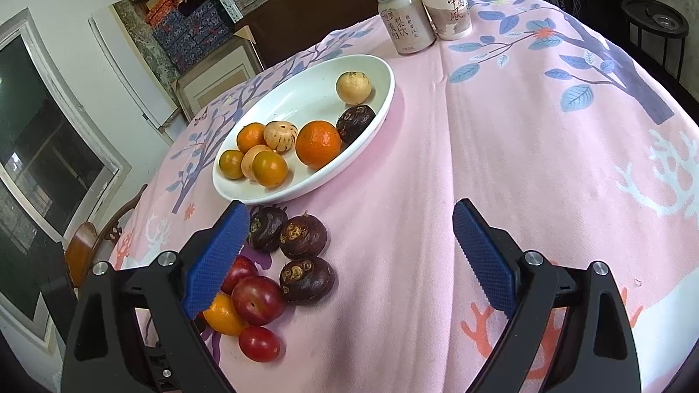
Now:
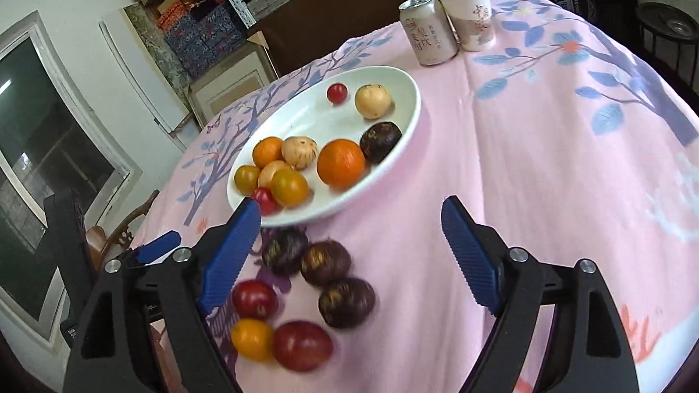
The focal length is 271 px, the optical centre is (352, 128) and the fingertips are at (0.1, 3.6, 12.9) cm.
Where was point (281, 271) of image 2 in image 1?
[261, 246]
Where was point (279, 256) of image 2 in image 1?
[260, 232]
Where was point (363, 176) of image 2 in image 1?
[339, 155]
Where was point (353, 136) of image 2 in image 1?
[329, 119]
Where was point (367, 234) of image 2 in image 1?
[342, 208]
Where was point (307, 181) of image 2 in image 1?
[287, 163]
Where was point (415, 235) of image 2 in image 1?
[387, 209]
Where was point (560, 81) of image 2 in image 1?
[531, 64]
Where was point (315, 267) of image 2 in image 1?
[292, 240]
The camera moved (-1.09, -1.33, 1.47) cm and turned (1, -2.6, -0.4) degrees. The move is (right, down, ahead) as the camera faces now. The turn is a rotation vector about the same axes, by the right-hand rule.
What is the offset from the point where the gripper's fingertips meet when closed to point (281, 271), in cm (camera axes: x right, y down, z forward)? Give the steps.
In image 1: (261, 246)
Lens distortion: too large to triangulate
Estimated depth ≈ 20.1 cm
Right of the camera ≈ -6.0 cm
Down from the camera ≈ 12.1 cm
From the fingertips = (right, down, depth) - fingertips = (-6.0, 12.1, 20.1) - (0.1, 3.6, 12.9) = (-6.1, 8.5, 7.2) cm
Would closing now pinch that exact spot? no
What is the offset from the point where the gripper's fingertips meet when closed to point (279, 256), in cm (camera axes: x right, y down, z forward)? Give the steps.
In image 1: (260, 232)
Lens distortion: too large to triangulate
Estimated depth ≈ 20.6 cm
Right of the camera ≈ -6.2 cm
Down from the camera ≈ 10.9 cm
From the fingertips = (right, down, depth) - fingertips = (-6.2, 10.9, 20.6) - (0.1, 3.6, 12.9) = (-6.3, 7.3, 7.7) cm
Would closing now pinch that exact spot? no
